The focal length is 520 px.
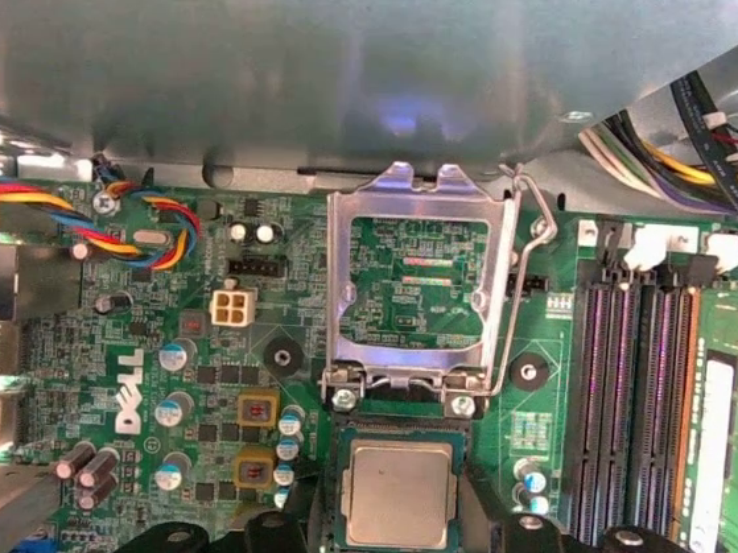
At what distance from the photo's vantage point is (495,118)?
0.312 ft

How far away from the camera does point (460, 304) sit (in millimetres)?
160

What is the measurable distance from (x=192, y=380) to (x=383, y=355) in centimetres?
5.9

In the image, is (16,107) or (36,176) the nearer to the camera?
(16,107)

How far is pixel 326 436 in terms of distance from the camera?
0.519ft

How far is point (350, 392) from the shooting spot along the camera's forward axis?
156 mm

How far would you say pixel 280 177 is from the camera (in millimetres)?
166

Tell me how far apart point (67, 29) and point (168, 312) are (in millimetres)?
104

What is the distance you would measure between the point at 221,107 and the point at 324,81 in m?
0.027

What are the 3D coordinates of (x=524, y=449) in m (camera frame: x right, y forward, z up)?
(0.048, 0.161, -0.053)

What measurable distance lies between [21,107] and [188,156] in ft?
0.160

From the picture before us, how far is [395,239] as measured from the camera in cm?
15.8

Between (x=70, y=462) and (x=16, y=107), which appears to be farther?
(x=70, y=462)

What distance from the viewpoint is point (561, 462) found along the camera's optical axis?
16.2 centimetres

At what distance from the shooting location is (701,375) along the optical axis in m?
0.147

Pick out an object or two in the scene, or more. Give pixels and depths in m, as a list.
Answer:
- cpu (399,495): 0.150 m
- green motherboard (198,351): 0.158 m
- thin socket lever (518,287): 0.145 m

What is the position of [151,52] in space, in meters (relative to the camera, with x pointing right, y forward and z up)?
(-0.030, 0.071, 0.031)
